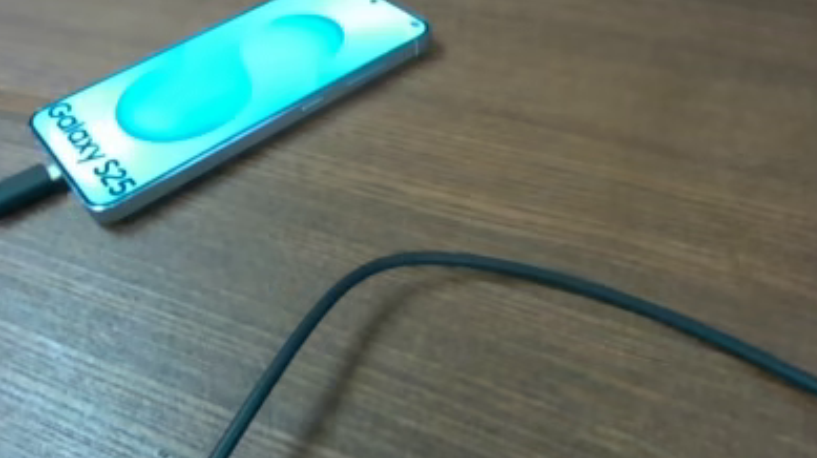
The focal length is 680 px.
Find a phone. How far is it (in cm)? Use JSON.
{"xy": [135, 135], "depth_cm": 23.7}
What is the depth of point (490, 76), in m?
0.261
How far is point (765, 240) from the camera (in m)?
0.204
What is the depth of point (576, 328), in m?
0.189
